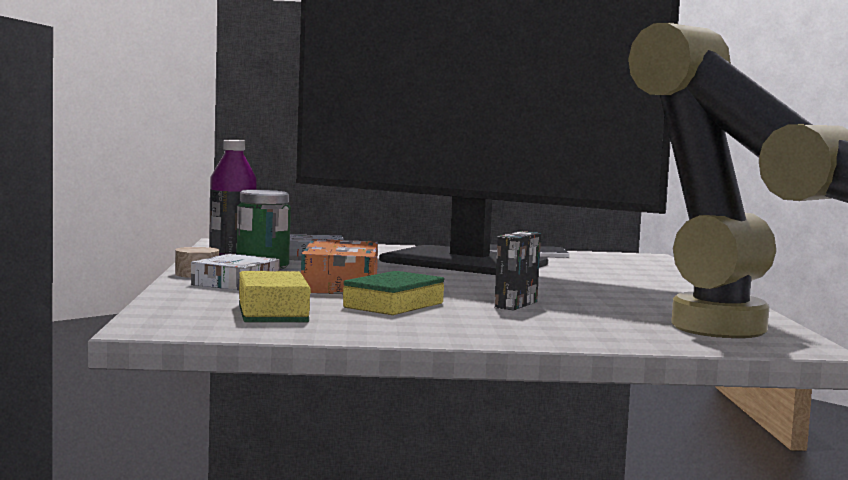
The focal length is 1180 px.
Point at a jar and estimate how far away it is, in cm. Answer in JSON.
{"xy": [264, 225], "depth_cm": 159.0}
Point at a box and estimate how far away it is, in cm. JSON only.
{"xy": [228, 270], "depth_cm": 144.3}
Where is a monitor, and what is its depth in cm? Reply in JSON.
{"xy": [481, 109], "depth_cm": 172.2}
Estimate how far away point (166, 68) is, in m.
5.006
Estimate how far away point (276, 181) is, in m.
2.159
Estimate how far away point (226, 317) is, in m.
1.270
